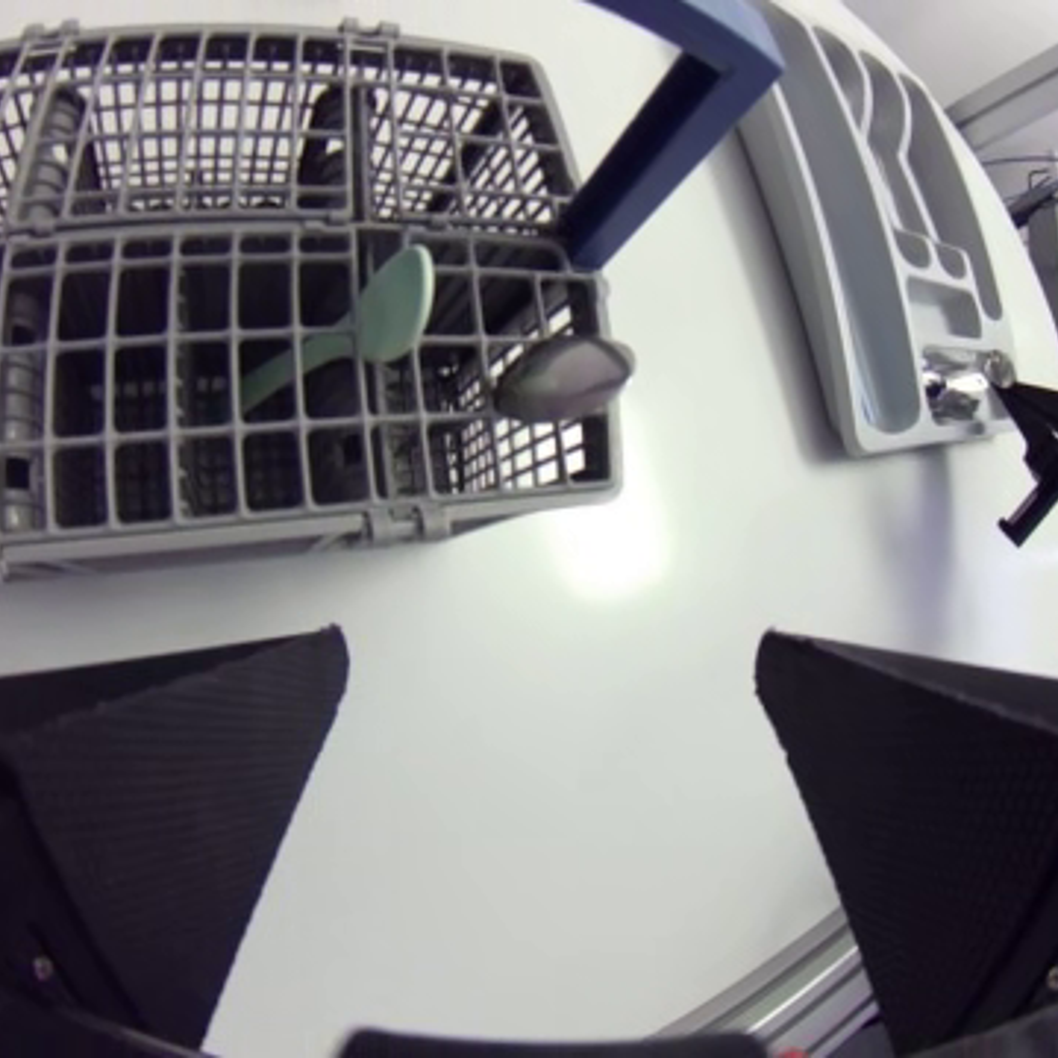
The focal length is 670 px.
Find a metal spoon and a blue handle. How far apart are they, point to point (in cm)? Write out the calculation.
Metal spoon: at (571, 365), depth: about 15.1 cm
Blue handle: at (653, 148), depth: about 14.0 cm
Gap across the image: about 5.5 cm
Depth gap = 15.1 - 14.0 = 1.1 cm
Straight-line distance = sqrt(gap across the image^2 + depth gap^2) = sqrt(5.5^2 + 1.1^2) = 5.6 cm
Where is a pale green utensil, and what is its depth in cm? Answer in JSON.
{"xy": [398, 304], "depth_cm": 13.7}
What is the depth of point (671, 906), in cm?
28.3
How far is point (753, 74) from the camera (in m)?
0.110
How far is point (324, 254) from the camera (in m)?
0.144
